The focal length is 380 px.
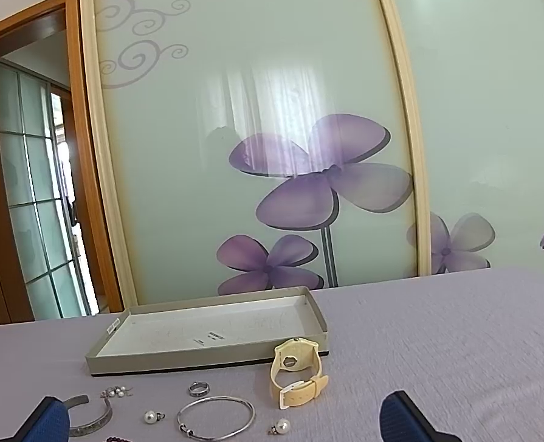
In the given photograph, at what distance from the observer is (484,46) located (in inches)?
38.26

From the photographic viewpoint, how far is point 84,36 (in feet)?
2.849

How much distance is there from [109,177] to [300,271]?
56.7cm

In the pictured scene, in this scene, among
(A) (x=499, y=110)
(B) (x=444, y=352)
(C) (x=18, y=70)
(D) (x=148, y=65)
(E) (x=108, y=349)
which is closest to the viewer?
(B) (x=444, y=352)

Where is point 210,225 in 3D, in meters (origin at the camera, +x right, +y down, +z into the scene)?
(-0.160, 0.010, 0.967)

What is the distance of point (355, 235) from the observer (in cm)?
99.1

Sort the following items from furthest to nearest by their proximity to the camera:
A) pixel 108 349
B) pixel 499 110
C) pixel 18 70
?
pixel 18 70 → pixel 499 110 → pixel 108 349

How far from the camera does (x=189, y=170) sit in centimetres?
94.7

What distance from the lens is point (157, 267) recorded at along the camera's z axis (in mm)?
971

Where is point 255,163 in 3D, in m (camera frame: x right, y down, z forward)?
(-0.040, -0.148, 0.955)

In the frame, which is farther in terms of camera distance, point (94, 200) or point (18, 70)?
point (18, 70)

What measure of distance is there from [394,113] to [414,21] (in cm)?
32.5

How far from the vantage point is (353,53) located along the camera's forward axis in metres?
0.934

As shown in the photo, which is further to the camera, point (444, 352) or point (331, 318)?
point (331, 318)

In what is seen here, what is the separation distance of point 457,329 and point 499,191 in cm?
80.9

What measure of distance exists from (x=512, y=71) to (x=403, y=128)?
1.707 ft

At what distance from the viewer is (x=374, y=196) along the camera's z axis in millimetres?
982

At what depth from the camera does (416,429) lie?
0.264 feet

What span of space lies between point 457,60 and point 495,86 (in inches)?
5.97

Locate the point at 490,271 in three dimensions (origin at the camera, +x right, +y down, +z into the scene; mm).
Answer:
(435, 78, 647)

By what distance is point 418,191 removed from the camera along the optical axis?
977mm

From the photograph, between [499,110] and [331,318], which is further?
[499,110]

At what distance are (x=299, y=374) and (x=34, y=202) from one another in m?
2.534
